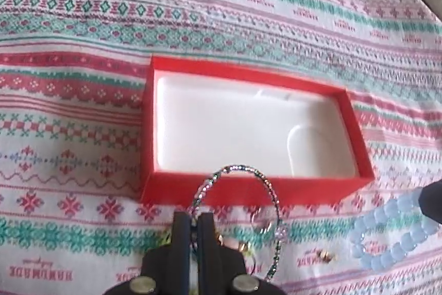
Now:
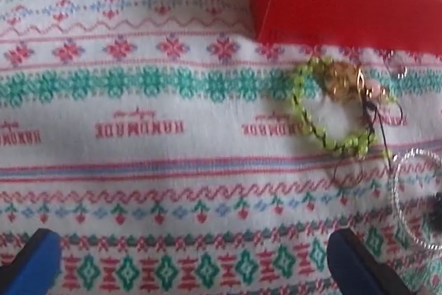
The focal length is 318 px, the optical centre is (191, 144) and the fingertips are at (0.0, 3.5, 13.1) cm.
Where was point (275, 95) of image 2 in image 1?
[146, 250]
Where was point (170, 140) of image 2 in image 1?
[62, 285]
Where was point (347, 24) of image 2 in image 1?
[218, 192]
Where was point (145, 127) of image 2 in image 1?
[44, 273]
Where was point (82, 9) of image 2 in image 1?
[3, 157]
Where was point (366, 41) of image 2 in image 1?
[236, 201]
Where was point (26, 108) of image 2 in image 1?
out of view
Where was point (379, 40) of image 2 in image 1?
[249, 199]
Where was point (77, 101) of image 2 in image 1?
out of view
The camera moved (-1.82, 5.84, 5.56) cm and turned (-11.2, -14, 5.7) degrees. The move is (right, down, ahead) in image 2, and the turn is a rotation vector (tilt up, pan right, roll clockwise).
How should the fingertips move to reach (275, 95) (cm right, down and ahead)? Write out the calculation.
In image 1: (146, 250)
Lens distortion: too large to triangulate
Estimated depth ≈ 16.7 cm
Right of the camera ≈ 4.6 cm
Down from the camera ≈ -2.7 cm
From the fingertips = (right, down, depth) - fingertips = (4.6, -2.7, 16.7) - (0.0, 3.5, 13.1) = (4.6, -6.2, 3.6) cm
Would the fingertips close on that exact spot? no
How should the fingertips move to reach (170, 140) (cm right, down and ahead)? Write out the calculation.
In image 1: (62, 285)
Lens distortion: too large to triangulate
Estimated depth ≈ 14.7 cm
Right of the camera = (x - centre x) * depth / focal length = (170 - 191) * 14.7 / 318 = -1.0 cm
Down from the camera = (y - centre y) * depth / focal length = (140 - 144) * 14.7 / 318 = -0.2 cm
From the fingertips = (right, down, depth) - fingertips = (-1.0, -0.2, 14.7) - (0.0, 3.5, 13.1) = (-1.0, -3.7, 1.6) cm
Would the fingertips close on that exact spot? no
